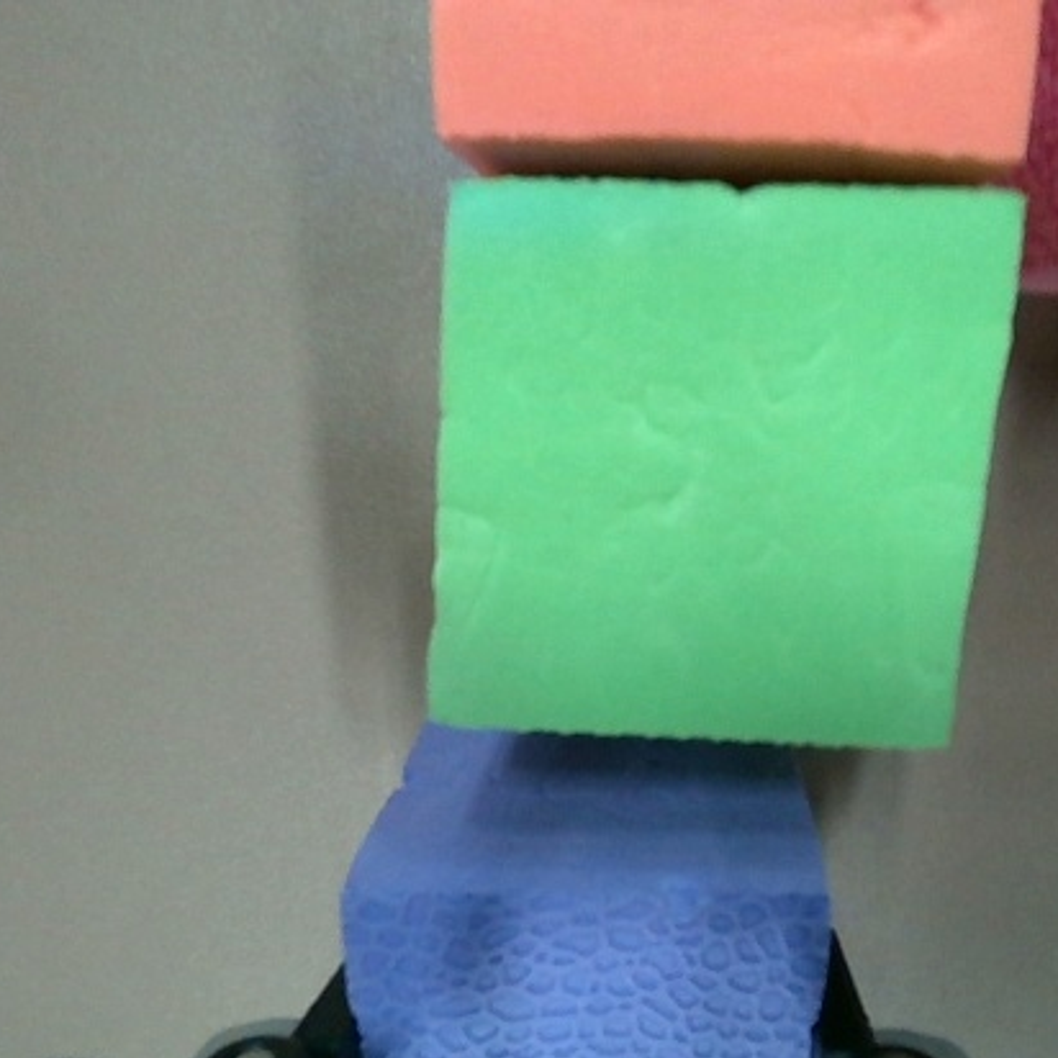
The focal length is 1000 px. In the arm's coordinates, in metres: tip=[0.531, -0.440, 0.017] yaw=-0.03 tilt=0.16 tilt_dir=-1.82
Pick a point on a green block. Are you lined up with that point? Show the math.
Green block: pixel (717, 396)
Where the gripper would land: (602, 1003)
Error right in the picture ~ 0.019 m
Error up in the picture ~ 0.098 m
Picture right, in the arm's axes = (cos(yaw), sin(yaw)) = (cos(-0.03), sin(-0.03)) = (1.000, -0.030)
Picture up, in the arm's axes = (-sin(yaw), cos(yaw)) = (0.030, 1.000)
Move = error right * picture right + error up * picture up = 0.019 * (1.000, -0.030) + 0.098 * (0.030, 1.000) = (0.022, 0.097) m
New position = tip + move = (0.531, -0.440) + (0.022, 0.097) = (0.553, -0.343) m
Distance to move = sqrt(0.022**2 + 0.097**2) = 0.099 m
Lined up (within 0.02 m)? 0.099 >= 0.02, so no
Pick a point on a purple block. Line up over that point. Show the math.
Purple block: pixel (586, 923)
Where the gripper would land: (602, 1003)
Error right in the picture ~ 0.004 m
Error up in the picture ~ 0.039 m
Picture right, in the arm's axes = (cos(yaw), sin(yaw)) = (cos(-0.03), sin(-0.03)) = (1.000, -0.030)
Picture up, in the arm's axes = (-sin(yaw), cos(yaw)) = (0.030, 1.000)
Move = error right * picture right + error up * picture up = 0.004 * (1.000, -0.030) + 0.039 * (0.030, 1.000) = (0.005, 0.039) m
New position = tip + move = (0.531, -0.440) + (0.005, 0.039) = (0.536, -0.401) m
Distance to move = sqrt(0.005**2 + 0.039**2) = 0.039 m
Lined up to begin with (within 0.02 m)? 0.039 >= 0.02, so no
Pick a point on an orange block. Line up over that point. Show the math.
Orange block: pixel (740, 91)
Where the gripper would land: (602, 1003)
Error right in the picture ~ 0.021 m
Error up in the picture ~ 0.127 m
Picture right, in the arm's axes = (cos(yaw), sin(yaw)) = (cos(-0.03), sin(-0.03)) = (1.000, -0.030)
Picture up, in the arm's axes = (-sin(yaw), cos(yaw)) = (0.030, 1.000)
Move = error right * picture right + error up * picture up = 0.021 * (1.000, -0.030) + 0.127 * (0.030, 1.000) = (0.025, 0.126) m
New position = tip + move = (0.531, -0.440) + (0.025, 0.126) = (0.556, -0.314) m
Distance to move = sqrt(0.025**2 + 0.126**2) = 0.128 m
Lined up to begin with (within 0.02 m)? 0.128 >= 0.02, so no
